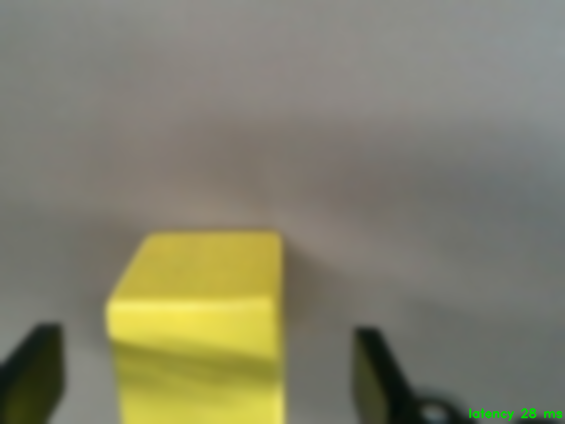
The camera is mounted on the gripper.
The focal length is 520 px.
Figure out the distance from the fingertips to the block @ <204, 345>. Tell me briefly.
2.0 cm from the fingertips.

